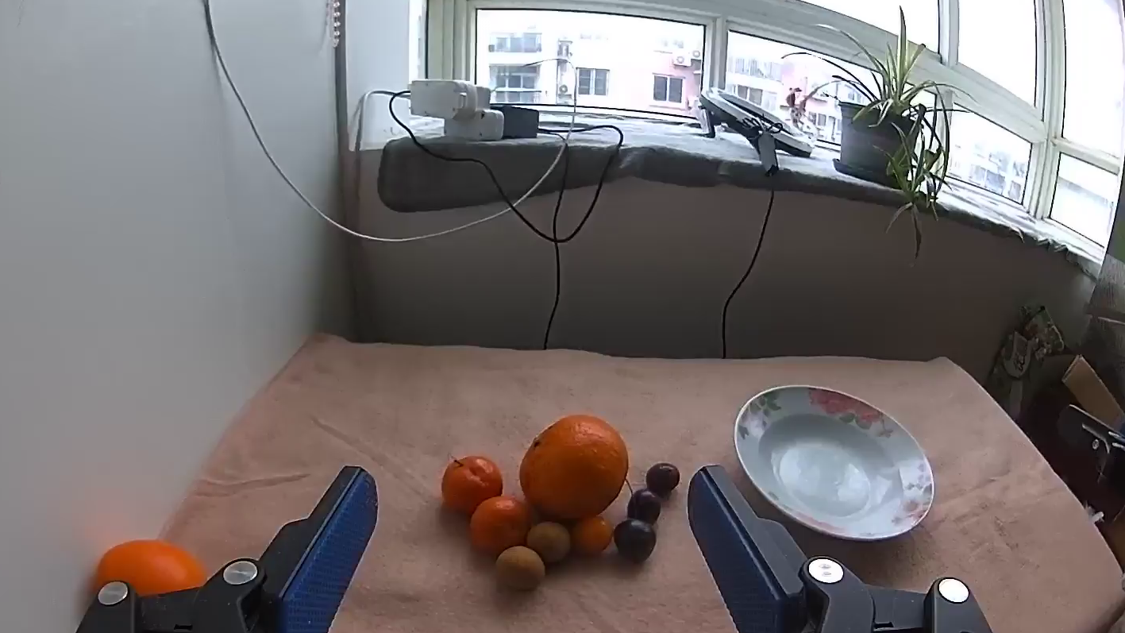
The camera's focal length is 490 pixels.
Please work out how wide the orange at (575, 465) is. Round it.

7 cm.

